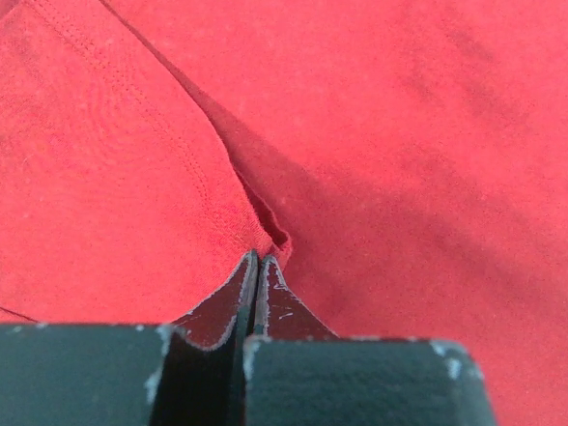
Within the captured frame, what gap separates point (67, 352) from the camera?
3.2 centimetres

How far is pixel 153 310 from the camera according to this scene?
0.673 feet

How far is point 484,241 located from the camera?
0.21 meters

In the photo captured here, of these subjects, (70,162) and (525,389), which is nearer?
(70,162)

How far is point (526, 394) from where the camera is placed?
228 mm

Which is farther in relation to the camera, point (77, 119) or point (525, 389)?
point (525, 389)

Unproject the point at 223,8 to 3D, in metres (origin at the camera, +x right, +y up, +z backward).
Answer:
(-0.029, 0.098, -0.181)

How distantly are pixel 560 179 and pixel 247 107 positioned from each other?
172 mm

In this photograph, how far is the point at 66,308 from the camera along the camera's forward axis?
20.2 centimetres

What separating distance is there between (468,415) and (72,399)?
3.1cm

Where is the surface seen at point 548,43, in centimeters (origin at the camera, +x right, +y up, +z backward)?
(13.3, 8.5, -19.3)

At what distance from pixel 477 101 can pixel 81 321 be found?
0.24m

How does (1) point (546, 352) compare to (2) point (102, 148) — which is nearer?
(2) point (102, 148)

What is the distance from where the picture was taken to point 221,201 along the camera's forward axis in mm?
195

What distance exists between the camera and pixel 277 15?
18.3 centimetres

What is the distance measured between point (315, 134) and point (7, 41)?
0.15 metres

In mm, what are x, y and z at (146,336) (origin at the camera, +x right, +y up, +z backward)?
(-12, -11, -33)

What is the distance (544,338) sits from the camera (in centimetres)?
22.2

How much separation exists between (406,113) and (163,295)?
16.0 cm

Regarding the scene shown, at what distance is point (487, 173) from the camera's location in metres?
0.20

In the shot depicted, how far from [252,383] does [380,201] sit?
18.1 centimetres
